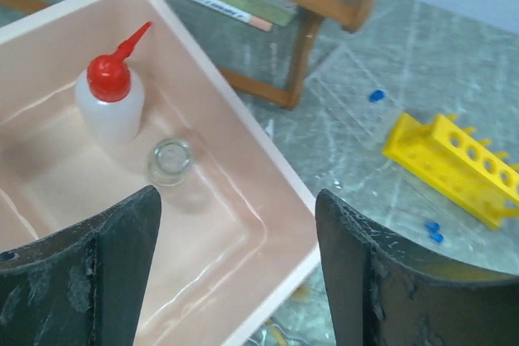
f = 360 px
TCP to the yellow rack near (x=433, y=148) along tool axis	23.6 centimeters
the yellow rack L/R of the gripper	right
